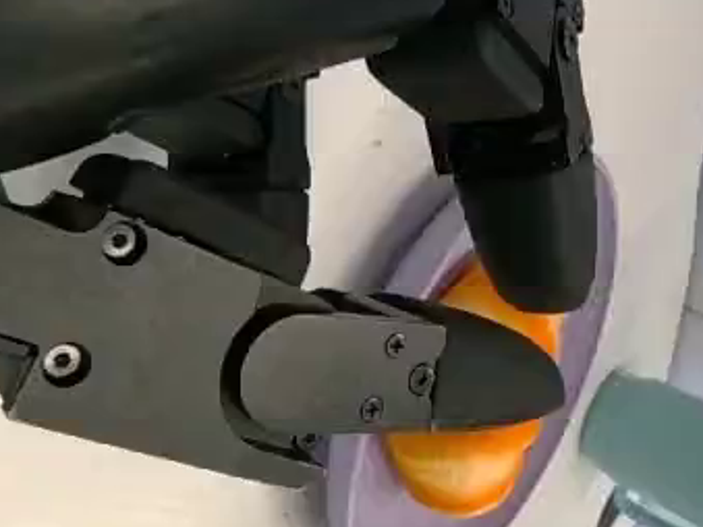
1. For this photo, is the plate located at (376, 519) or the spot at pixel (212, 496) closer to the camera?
Closer: the spot at pixel (212, 496)
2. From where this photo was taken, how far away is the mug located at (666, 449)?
Looks like 51.5 centimeters.
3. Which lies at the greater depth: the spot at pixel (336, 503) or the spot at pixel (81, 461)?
Probably the spot at pixel (336, 503).
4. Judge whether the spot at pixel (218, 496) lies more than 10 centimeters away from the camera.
yes
